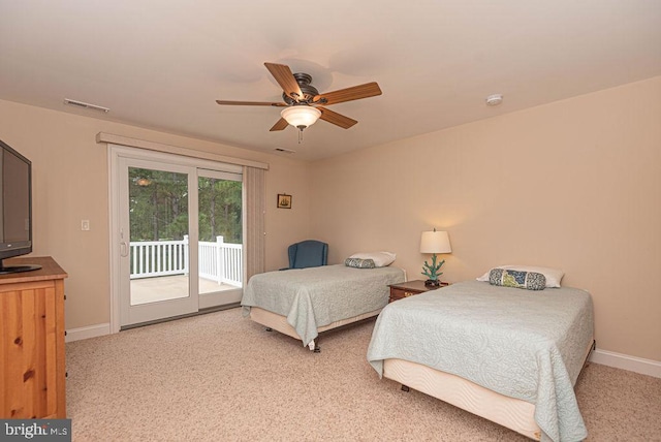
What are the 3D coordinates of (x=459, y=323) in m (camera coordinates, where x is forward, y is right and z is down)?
(1.96, 0.78, 0.63)

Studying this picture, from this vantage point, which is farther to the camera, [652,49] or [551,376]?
[652,49]

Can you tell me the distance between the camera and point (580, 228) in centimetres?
294

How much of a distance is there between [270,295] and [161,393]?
1322 mm

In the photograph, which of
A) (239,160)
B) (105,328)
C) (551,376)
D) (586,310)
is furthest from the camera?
(239,160)

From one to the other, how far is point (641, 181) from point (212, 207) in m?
4.70

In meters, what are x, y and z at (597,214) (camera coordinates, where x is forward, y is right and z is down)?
(2.86, 2.36, -0.06)

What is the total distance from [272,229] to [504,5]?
4201mm

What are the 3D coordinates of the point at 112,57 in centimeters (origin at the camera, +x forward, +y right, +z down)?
(228, -154, -116)

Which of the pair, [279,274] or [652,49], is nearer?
[652,49]

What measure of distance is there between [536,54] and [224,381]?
10.9 feet

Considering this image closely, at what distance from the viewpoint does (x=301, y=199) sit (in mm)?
5707

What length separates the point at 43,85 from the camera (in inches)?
107

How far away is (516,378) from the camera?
169 cm

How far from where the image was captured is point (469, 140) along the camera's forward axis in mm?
3684

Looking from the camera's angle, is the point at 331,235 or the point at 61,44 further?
the point at 331,235

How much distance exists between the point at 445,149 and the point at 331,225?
224cm

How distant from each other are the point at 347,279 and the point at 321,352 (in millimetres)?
790

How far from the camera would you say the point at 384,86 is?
274 centimetres

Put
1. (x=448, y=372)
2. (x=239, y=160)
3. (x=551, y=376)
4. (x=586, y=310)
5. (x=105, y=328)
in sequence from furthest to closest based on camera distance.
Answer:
(x=239, y=160) → (x=105, y=328) → (x=586, y=310) → (x=448, y=372) → (x=551, y=376)

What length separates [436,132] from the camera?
3.99 meters

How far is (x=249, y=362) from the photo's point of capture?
2.86 metres

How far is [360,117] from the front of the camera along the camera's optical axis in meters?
3.50
